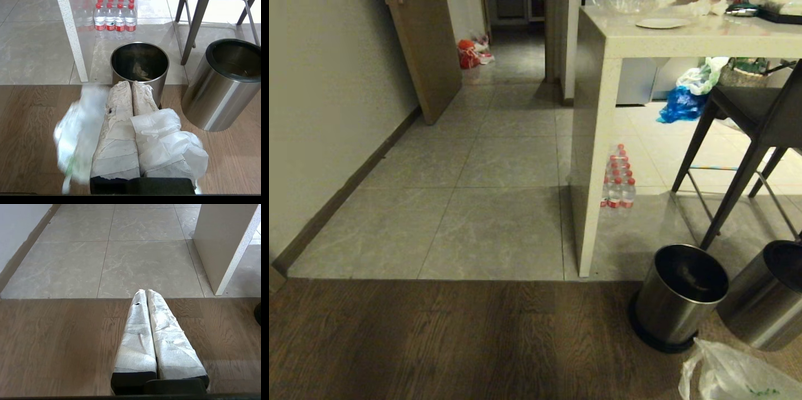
Question: Depth to point column 34, row 103, please.
Answer: Close to 35.2 inches.

Question: Point column 36, row 101 is how far from the camera?
Answer: Around 35.3 inches.

Question: Which one is closer to the lens, point column 123, row 19 or point column 203, row 189, in this image?
Answer: Closer: point column 203, row 189

Question: Compute the depth of point column 63, row 71 in camera coordinates.
Answer: I'd say 40.2 inches.

Question: Please report the distance between the lens and point column 56, row 169.
Answer: The camera is 28.2 inches from point column 56, row 169.

Question: Tell me the distance from the viewpoint to point column 87, row 3.
Answer: Maybe 36.5 inches.

Question: Calculate the distance from point column 203, row 189 to point column 63, row 71.
Answer: ~33.7 inches

